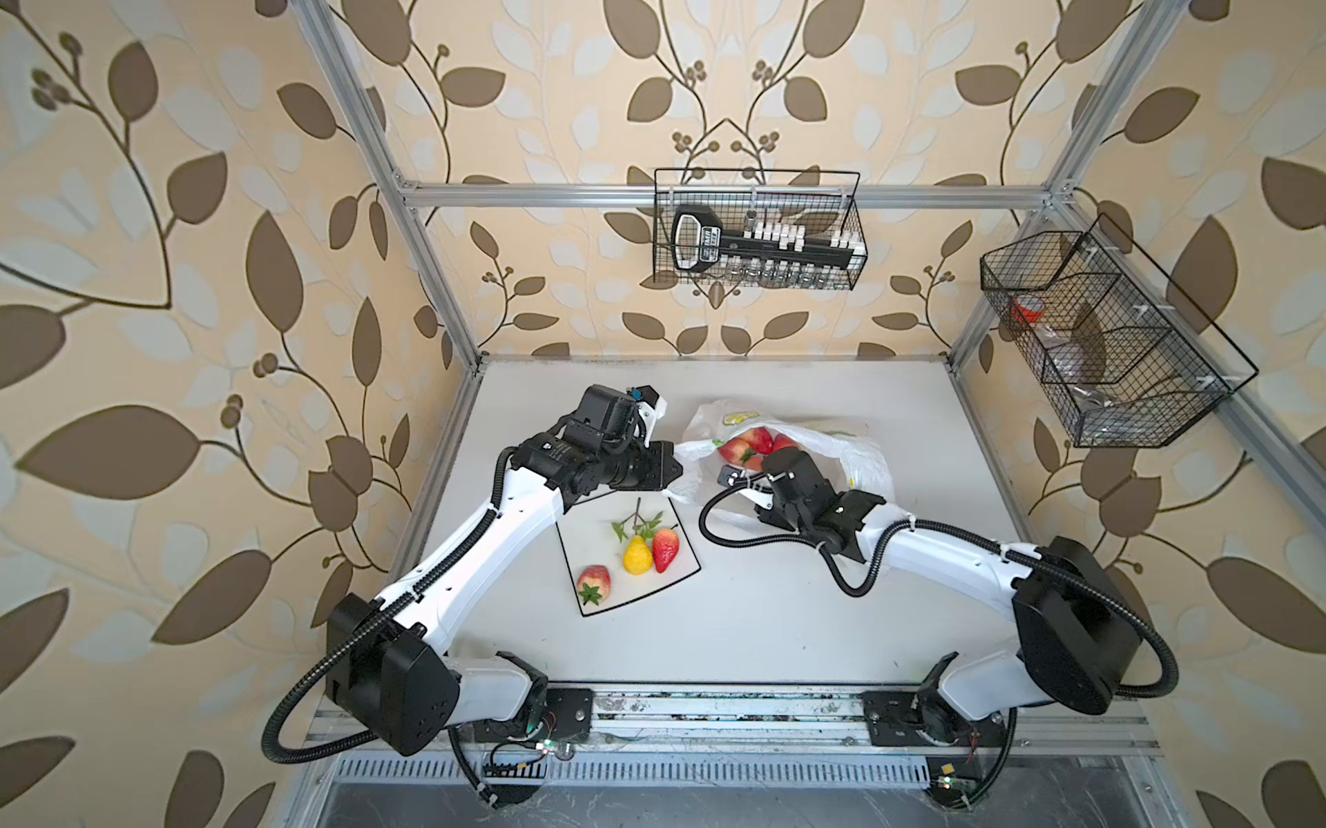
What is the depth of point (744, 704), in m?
0.767
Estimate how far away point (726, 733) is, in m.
0.743
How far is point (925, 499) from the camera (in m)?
0.990
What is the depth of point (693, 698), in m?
0.782
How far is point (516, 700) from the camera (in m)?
0.626
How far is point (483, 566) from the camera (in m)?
0.460
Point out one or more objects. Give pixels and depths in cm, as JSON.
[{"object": "aluminium base rail", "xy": [637, 736], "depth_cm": 74.0}]
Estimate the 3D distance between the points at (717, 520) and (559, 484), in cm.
35.3
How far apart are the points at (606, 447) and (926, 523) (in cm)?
37.1
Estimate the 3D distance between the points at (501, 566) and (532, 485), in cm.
8.2
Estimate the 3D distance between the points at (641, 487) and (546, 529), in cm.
18.0
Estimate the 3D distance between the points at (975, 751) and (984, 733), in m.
0.033
